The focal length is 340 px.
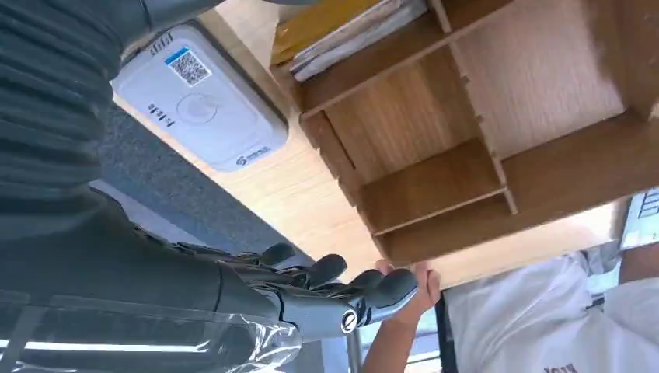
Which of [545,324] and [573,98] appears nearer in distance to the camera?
[573,98]

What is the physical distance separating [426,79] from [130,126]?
1381 mm

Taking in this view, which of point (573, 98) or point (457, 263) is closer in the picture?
point (573, 98)

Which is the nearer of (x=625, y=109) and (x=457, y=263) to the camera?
(x=625, y=109)

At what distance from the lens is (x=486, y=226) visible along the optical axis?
9.49 inches

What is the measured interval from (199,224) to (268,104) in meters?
1.723

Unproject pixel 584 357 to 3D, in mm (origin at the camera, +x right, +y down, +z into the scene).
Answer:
(486, 323, 635)

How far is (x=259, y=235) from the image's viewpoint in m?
1.959

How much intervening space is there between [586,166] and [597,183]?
0.050 ft

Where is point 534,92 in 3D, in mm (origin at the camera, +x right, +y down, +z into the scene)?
(145, -68, 236)

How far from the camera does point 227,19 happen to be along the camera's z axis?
0.248 metres

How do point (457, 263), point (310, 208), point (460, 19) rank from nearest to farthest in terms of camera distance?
1. point (460, 19)
2. point (310, 208)
3. point (457, 263)

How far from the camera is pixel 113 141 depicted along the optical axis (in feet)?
4.492

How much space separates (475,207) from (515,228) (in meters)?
0.032

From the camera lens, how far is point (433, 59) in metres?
0.232

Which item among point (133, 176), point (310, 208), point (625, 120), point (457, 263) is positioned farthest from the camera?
point (133, 176)

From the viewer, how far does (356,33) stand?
21.1cm

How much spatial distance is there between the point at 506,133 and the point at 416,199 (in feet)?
0.278

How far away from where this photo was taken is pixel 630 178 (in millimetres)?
209

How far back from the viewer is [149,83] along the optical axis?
25.1 cm

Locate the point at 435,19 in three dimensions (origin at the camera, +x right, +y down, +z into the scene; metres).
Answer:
(0.063, -0.101, 0.200)

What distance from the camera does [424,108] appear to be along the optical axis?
25.1 centimetres

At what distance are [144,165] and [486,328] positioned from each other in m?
1.447
